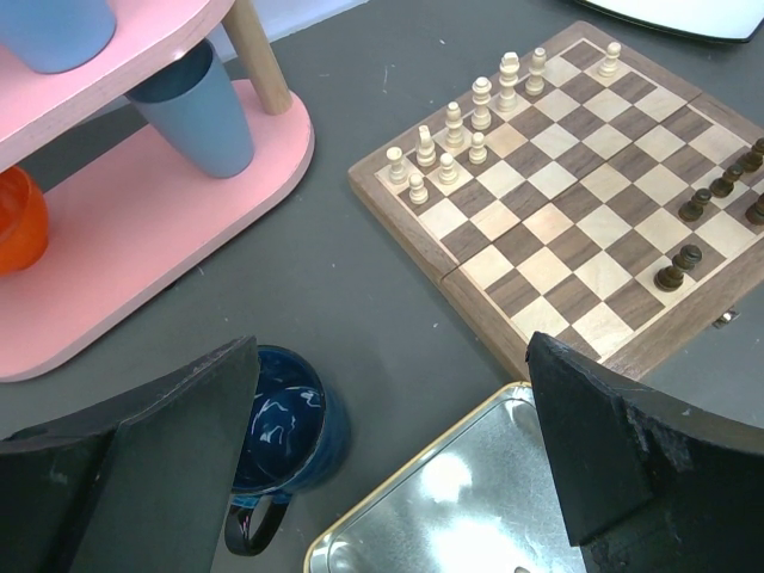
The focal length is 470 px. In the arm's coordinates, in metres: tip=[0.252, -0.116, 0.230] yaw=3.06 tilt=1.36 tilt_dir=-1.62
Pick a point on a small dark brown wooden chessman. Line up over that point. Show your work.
Small dark brown wooden chessman: at (670, 277)
Where the gripper would land: (432, 439)
Error right in the picture ~ 0.170 m
Error up in the picture ~ 0.107 m
Picture right, in the arm's axes = (cos(yaw), sin(yaw)) = (cos(3.06), sin(3.06)) = (-0.997, 0.082)
Picture up, in the arm's axes = (-sin(yaw), cos(yaw)) = (-0.082, -0.997)
Move = error right * picture right + error up * picture up = 0.170 * (-0.997, 0.082) + 0.107 * (-0.082, -0.997) = (-0.178, -0.093) m
Goal = tip + move = (0.252, -0.116) + (-0.178, -0.093) = (0.074, -0.209) m
Distance to move = sqrt((-0.178)**2 + (-0.093)**2) = 0.201 m
Lined up to begin with (within 0.02 m)? 0.201 >= 0.02, so no
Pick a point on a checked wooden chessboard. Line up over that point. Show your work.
Checked wooden chessboard: at (550, 238)
Where the gripper would land: (432, 439)
Error right in the picture ~ 0.097 m
Error up in the picture ~ 0.153 m
Picture right, in the arm's axes = (cos(yaw), sin(yaw)) = (cos(3.06), sin(3.06)) = (-0.997, 0.082)
Picture up, in the arm's axes = (-sin(yaw), cos(yaw)) = (-0.082, -0.997)
Move = error right * picture right + error up * picture up = 0.097 * (-0.997, 0.082) + 0.153 * (-0.082, -0.997) = (-0.109, -0.145) m
Goal = tip + move = (0.252, -0.116) + (-0.109, -0.145) = (0.143, -0.261) m
Distance to move = sqrt((-0.109)**2 + (-0.145)**2) = 0.181 m
Lined up to begin with (within 0.02 m)? 0.181 >= 0.02, so no
